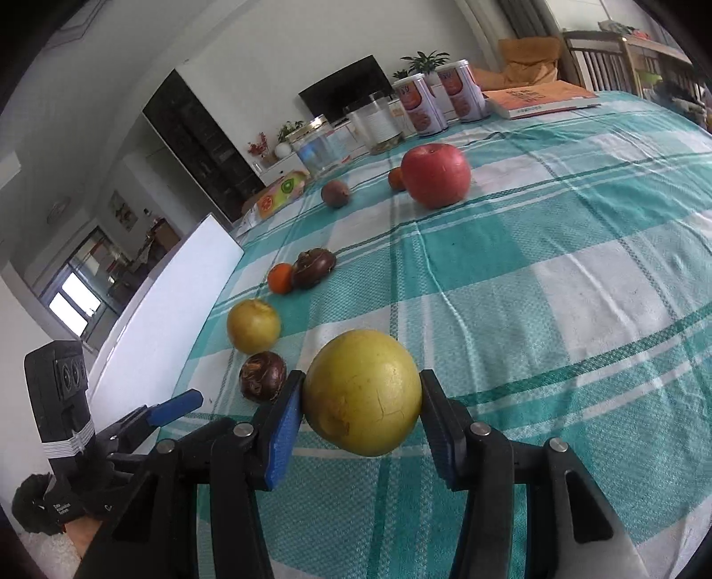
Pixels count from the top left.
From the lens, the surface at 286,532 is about 0.112 m away.
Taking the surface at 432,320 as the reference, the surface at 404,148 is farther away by 0.261 m.
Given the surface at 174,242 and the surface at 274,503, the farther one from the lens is the surface at 174,242.
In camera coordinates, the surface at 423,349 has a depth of 0.155 m.
